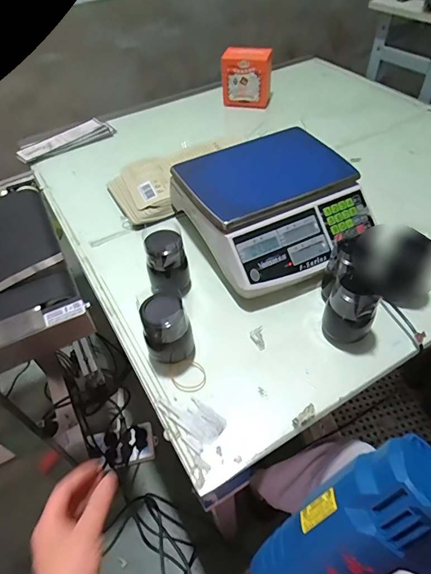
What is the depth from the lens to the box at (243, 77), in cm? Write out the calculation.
Opposite edges: (246, 47), (246, 108)
Actual size parallel to the image plane: about 17.5 cm
Size in the image = 108 - 47 = 61 px
Focal length: about 380 px
Distance from the camera = focal length * actual size / size in the image = 380 * 17.5 / 61 = 109.0 cm
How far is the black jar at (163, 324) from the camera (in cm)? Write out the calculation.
Opposite edges: (156, 293), (177, 363)
Actual size parallel to the image plane: about 10.0 cm
Size in the image = sqrt((177 - 156)^2 + (363 - 293)^2) = 73 px
Distance from the camera = focal length * actual size / size in the image = 380 * 10.0 / 73 = 52.1 cm
